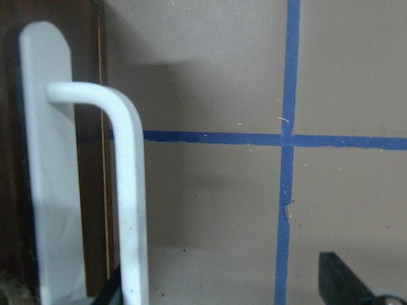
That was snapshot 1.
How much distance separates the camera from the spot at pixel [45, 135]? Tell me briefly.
Roughly 13.3 cm.
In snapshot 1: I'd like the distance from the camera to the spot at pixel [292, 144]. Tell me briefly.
Roughly 24.4 cm from the viewpoint.
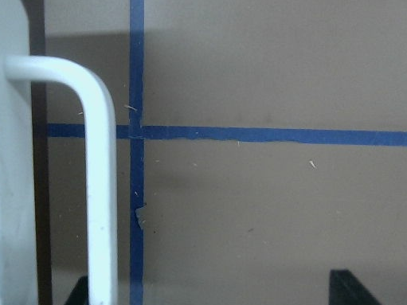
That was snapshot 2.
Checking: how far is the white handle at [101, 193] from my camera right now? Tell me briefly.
It's roughly 13.0 cm from the lens.
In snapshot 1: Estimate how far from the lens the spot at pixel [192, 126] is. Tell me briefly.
Close to 25.7 cm.
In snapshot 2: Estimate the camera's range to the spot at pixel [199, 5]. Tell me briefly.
About 25.0 cm.
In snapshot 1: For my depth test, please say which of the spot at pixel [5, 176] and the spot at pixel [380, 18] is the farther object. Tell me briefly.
It would be the spot at pixel [380, 18].
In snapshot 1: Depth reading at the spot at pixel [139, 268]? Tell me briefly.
It's about 13.0 cm away.
